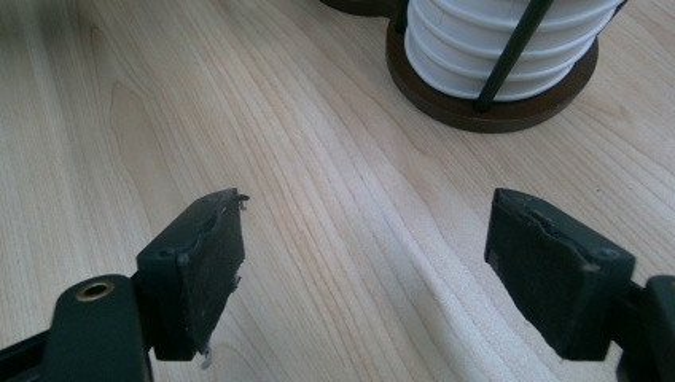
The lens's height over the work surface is 15.9 centimetres.
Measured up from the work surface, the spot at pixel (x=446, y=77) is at 2.3 centimetres.
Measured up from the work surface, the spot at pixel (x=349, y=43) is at 0.0 centimetres.
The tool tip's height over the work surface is 5.2 centimetres.
